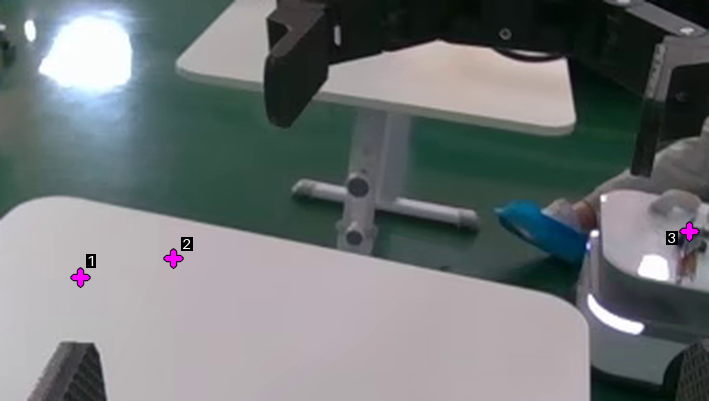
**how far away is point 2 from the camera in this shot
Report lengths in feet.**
2.9 ft.

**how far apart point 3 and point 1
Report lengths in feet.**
5.0 ft.

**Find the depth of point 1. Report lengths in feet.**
2.8 ft.

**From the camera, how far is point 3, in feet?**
6.5 ft.

